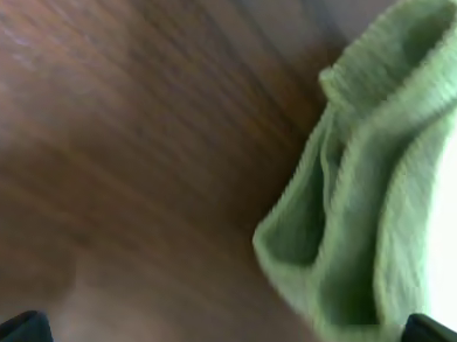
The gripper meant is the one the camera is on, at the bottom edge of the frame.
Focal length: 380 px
To face the cloth at (x=406, y=188) head-on, the hand should translate 2 inches right and 1 inch up.
Counting only the direction the gripper points, the cloth at (x=406, y=188) is ahead of the jaw tips by 1 inch.
